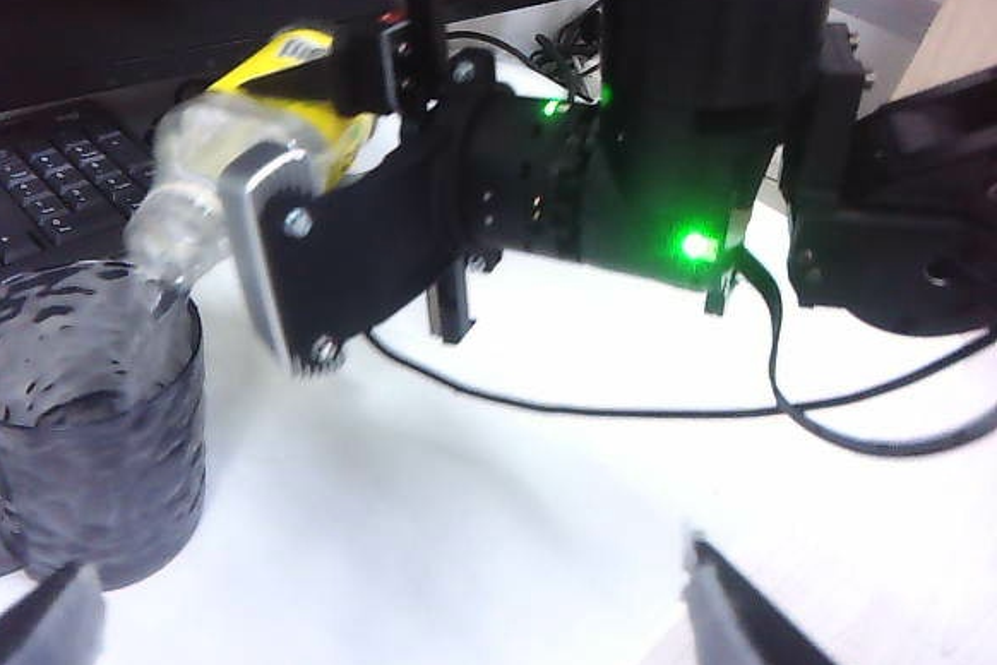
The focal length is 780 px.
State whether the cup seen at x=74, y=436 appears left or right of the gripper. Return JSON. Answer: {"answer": "left"}
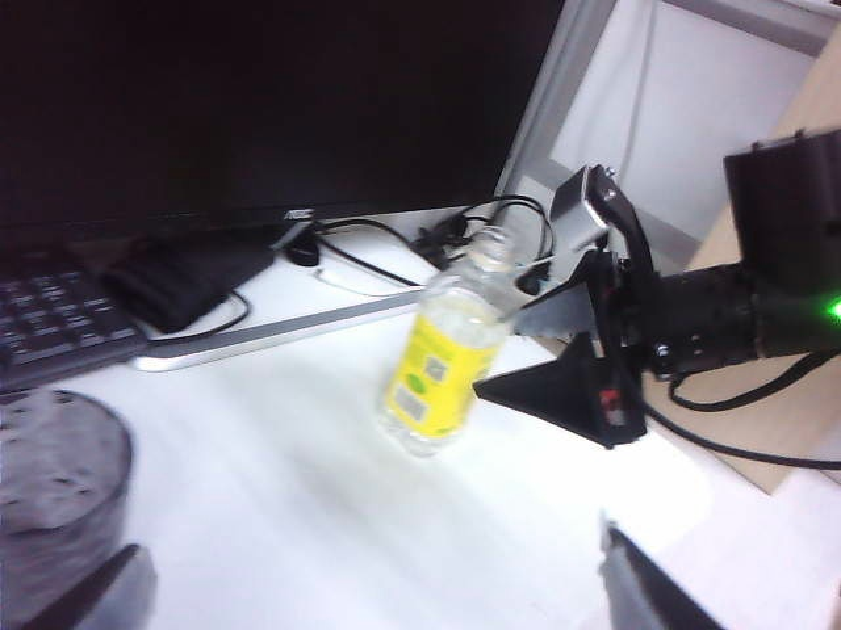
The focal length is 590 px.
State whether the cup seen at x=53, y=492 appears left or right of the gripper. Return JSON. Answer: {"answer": "left"}
